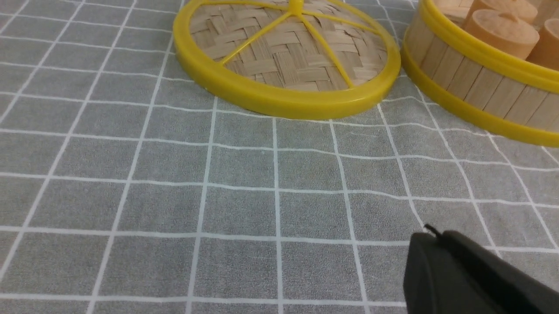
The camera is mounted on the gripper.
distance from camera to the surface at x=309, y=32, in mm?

Looks like 337 millimetres.

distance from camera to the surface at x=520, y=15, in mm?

Around 353 millimetres.

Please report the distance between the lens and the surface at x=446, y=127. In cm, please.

I'd estimate 33.9 centimetres.

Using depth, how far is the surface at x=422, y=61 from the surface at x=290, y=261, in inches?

~9.7 inches

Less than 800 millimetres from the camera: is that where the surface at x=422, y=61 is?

yes

